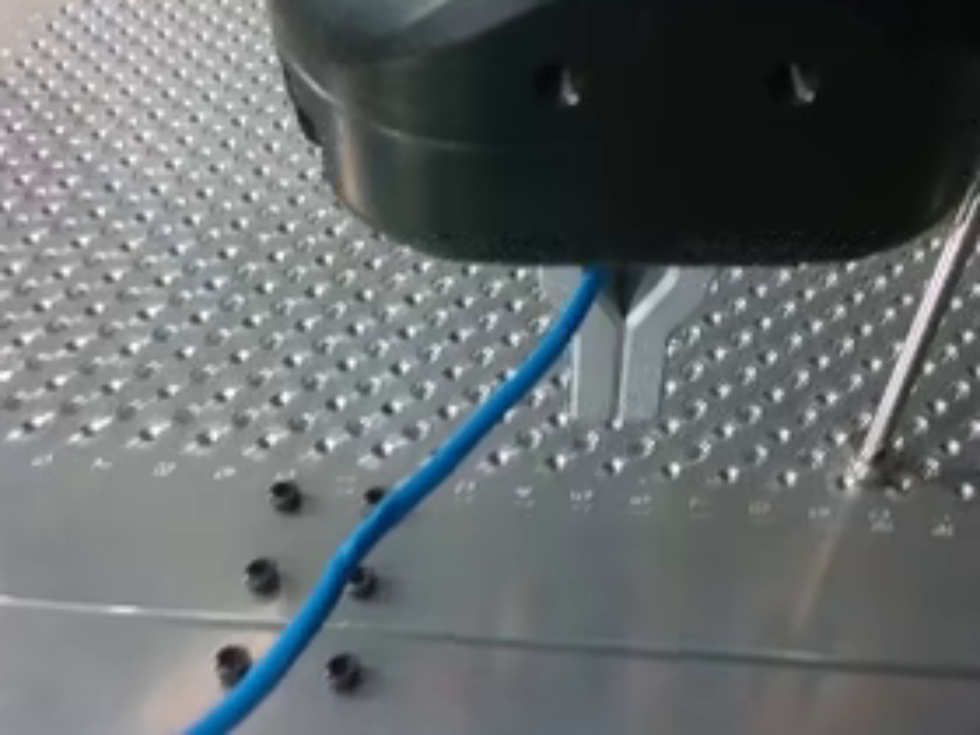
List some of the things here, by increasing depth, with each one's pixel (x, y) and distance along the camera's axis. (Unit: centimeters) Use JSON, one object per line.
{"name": "black screw", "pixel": [344, 673], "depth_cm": 29.9}
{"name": "black screw", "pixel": [232, 663], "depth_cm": 30.4}
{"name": "black screw", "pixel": [362, 582], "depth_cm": 32.2}
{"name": "black screw", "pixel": [260, 575], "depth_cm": 32.6}
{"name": "black screw", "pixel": [285, 495], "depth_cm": 34.8}

